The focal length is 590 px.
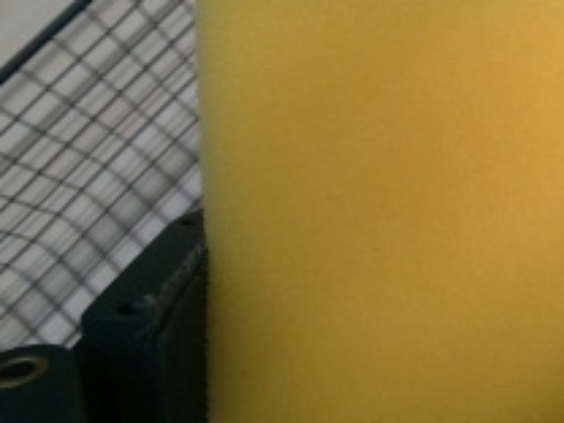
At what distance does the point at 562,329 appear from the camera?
7.2 centimetres

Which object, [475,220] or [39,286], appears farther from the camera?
[39,286]

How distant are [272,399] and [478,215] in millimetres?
37

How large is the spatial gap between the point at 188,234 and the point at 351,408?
3.3cm

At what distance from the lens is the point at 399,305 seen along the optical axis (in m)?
0.08

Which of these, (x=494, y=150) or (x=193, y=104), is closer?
(x=494, y=150)

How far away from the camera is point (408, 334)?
2.97 inches

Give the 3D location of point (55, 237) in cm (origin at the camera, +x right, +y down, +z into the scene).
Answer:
(-8.9, 1.0, 25.6)

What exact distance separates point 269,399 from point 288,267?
0.70 inches

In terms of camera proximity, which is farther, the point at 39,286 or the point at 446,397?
the point at 39,286

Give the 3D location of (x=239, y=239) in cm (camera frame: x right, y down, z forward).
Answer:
(-0.5, 0.4, 8.2)

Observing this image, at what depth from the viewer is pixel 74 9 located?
7.39 inches

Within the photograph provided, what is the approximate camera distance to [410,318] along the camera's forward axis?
0.248ft

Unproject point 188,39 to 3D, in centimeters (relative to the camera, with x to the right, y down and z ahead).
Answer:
(-3.9, -7.4, 26.2)

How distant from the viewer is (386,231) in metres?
0.08

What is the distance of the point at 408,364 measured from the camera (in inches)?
2.97

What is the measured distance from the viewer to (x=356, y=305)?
7.7 cm

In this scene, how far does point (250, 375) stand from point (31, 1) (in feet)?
0.85

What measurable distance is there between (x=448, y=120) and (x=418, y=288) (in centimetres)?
2.3

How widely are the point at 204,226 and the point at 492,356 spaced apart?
0.04 metres

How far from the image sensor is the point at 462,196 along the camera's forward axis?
2.95 inches
